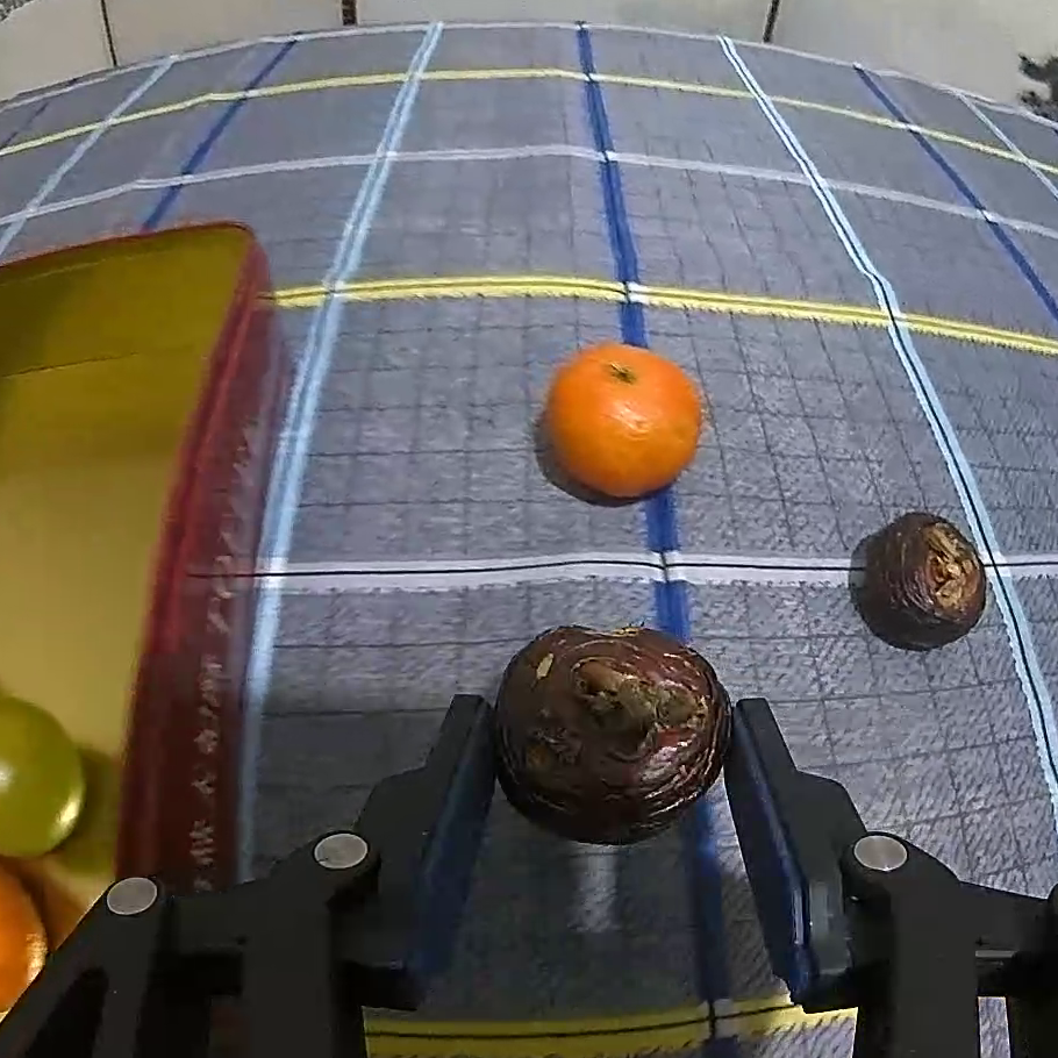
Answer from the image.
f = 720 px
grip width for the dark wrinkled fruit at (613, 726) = 0.036 metres
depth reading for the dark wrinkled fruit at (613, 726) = 0.105 metres
